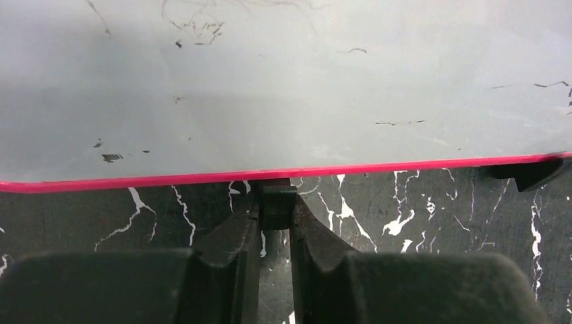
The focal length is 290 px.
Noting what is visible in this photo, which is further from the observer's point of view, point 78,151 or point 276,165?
point 276,165

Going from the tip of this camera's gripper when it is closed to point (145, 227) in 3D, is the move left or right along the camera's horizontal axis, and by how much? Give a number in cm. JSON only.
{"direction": "left", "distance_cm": 6.2}

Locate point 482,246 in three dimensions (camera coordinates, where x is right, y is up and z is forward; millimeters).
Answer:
(132, -53, 188)

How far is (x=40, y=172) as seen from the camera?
9.4 centimetres

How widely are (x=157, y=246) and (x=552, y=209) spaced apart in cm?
25.5

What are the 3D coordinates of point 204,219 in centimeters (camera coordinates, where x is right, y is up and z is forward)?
(-3.8, -2.7, 14.5)

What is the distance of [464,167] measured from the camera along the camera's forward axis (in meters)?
0.179

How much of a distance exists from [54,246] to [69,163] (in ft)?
0.208

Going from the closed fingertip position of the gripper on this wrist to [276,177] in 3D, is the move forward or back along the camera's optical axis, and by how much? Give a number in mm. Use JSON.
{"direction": "back", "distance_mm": 28}

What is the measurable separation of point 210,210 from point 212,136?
6.3 centimetres

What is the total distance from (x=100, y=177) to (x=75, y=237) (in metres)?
0.055

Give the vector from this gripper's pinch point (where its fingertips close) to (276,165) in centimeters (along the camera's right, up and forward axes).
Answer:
(0.1, 1.8, -3.9)

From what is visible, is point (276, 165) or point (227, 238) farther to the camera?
point (276, 165)

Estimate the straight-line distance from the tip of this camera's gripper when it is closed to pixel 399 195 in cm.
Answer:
7.5

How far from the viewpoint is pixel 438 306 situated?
30mm

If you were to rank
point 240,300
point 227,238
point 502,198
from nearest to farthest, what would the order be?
point 240,300, point 227,238, point 502,198

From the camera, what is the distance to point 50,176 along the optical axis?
9.6 cm

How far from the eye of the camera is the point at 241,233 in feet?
0.295

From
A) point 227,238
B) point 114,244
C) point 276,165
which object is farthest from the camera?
point 114,244

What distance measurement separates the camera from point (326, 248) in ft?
0.258

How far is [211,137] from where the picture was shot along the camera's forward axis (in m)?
0.092

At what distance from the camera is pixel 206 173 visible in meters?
0.109

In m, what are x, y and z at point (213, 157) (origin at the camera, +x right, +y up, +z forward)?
(-0.023, 0.003, 0.100)

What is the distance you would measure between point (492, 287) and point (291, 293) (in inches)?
5.56

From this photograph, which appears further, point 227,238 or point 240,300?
point 227,238

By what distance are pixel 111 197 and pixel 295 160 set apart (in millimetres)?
89

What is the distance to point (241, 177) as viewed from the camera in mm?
118
